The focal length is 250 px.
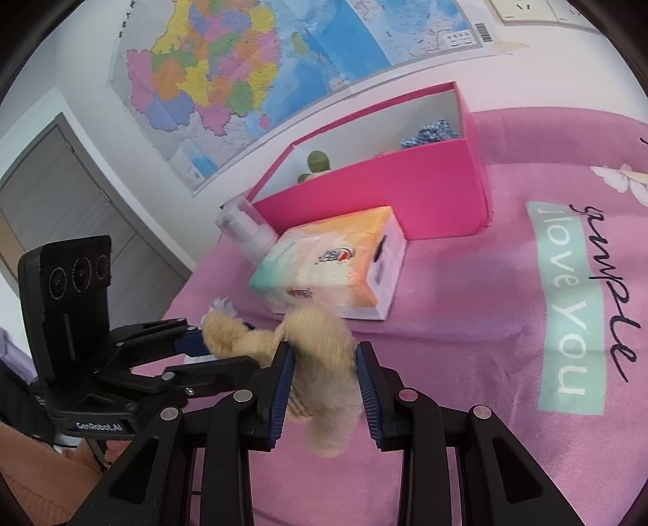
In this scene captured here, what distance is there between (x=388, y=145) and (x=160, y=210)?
3.998 ft

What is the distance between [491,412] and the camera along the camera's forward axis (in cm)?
6.2

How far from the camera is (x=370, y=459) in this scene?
0.122 m

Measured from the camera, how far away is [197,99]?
1.286 feet

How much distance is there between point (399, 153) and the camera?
0.502 feet

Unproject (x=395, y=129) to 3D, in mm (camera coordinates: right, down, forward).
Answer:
(95, -213, 284)

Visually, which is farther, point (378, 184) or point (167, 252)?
point (167, 252)

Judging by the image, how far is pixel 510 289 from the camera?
0.138 m

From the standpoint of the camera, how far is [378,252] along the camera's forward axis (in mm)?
176

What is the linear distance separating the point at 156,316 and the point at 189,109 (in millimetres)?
1229

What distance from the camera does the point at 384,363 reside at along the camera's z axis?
163 mm

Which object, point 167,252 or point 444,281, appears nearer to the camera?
point 444,281

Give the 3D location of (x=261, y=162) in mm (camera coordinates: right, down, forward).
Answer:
(-146, -278, 500)

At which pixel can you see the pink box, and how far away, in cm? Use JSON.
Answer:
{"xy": [372, 202], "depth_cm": 20.5}

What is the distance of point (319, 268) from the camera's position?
18.1cm

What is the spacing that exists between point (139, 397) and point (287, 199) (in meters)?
0.217

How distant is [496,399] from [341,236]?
0.519ft

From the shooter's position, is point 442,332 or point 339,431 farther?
point 442,332
